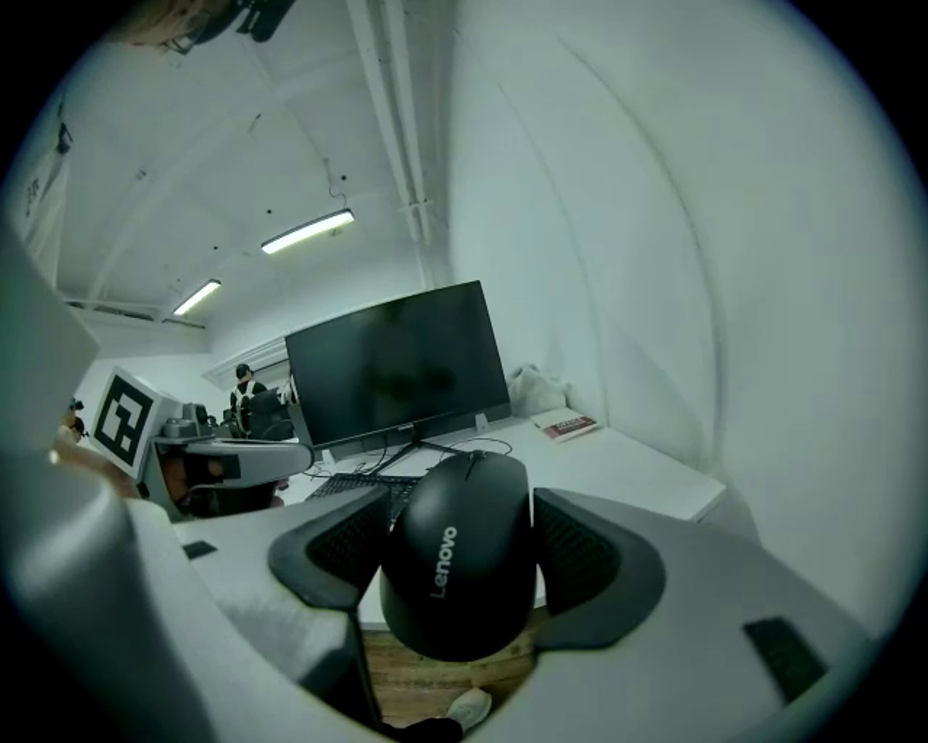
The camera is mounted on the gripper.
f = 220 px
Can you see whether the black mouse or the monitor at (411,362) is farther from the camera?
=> Between the black mouse and the monitor at (411,362), the greater distance from the camera belongs to the monitor.
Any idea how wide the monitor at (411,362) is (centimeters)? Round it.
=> The real width of the monitor at (411,362) is roughly 34 cm.
